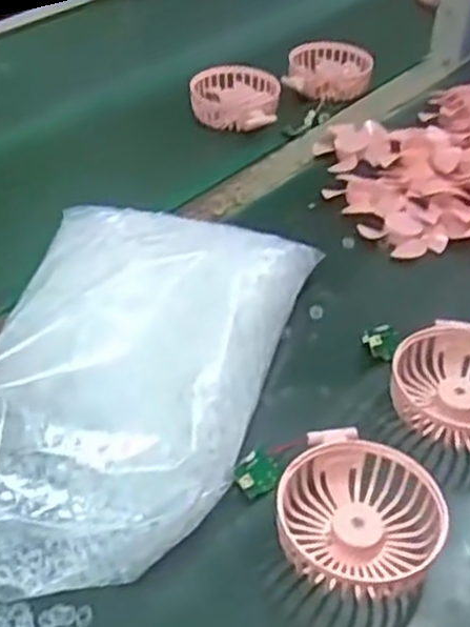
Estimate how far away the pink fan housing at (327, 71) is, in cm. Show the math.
Opposite edges: (281, 77), (371, 77)
Actual span ~ 9.7 cm
Apparent span = 371 - 281 = 90 px
Focal length ~ 810 px
Depth = focal length * actual span / apparent span = 810 * 9.7 / 90 = 87.3 cm
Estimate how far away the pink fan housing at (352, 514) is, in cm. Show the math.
Opposite edges: (276, 513), (449, 513)
Actual span ~ 9.4 cm
Apparent span = 449 - 276 = 173 px
Depth = focal length * actual span / apparent span = 810 * 9.4 / 173 = 44.0 cm
